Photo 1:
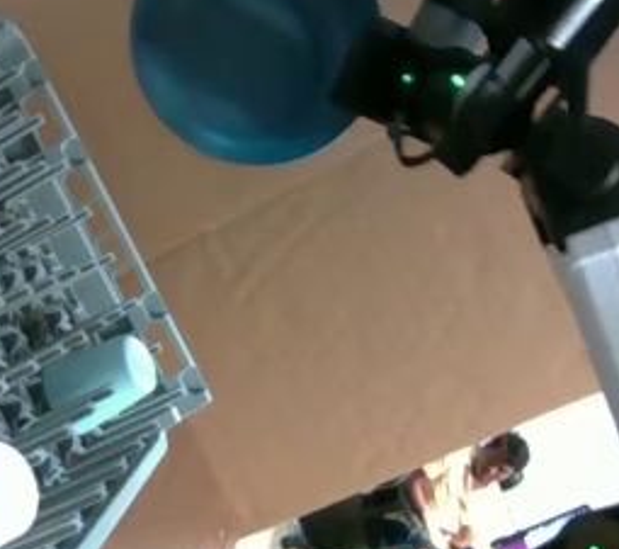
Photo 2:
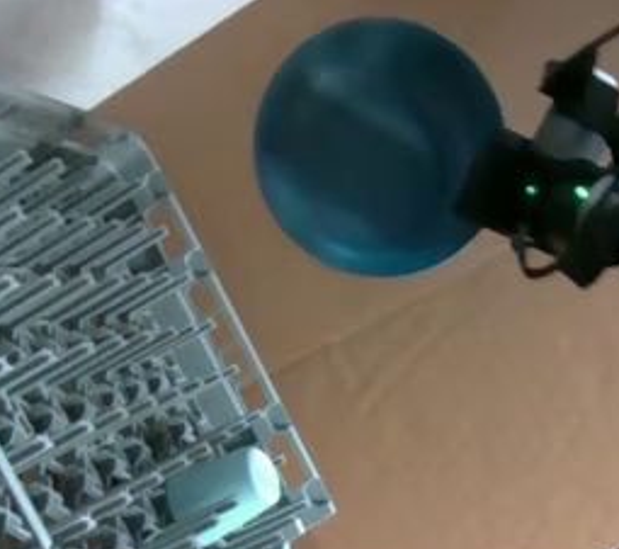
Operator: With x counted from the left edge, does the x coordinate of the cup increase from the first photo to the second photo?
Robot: Yes.
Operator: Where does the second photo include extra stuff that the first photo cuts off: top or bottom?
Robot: Top.
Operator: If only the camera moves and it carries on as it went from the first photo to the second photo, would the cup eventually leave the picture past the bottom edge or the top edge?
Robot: The bottom edge.
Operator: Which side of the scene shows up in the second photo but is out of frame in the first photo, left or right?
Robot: Left.
